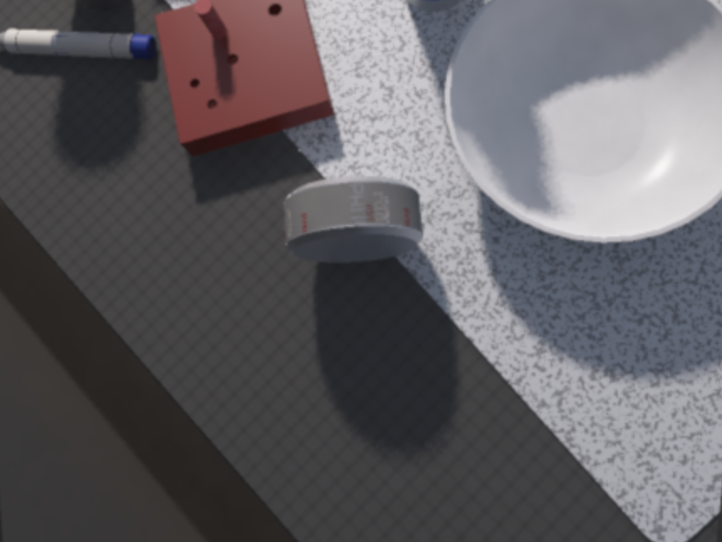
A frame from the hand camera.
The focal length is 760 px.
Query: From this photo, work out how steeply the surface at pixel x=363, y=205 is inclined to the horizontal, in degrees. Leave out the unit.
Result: 16
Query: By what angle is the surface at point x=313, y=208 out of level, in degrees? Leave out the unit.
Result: 25
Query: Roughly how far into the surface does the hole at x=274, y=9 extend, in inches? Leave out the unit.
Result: 0.4
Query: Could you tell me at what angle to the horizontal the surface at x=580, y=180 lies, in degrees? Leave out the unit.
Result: 6
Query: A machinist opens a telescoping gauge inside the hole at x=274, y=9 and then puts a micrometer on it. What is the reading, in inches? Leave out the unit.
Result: 0.4
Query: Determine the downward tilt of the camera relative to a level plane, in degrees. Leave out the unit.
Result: 77
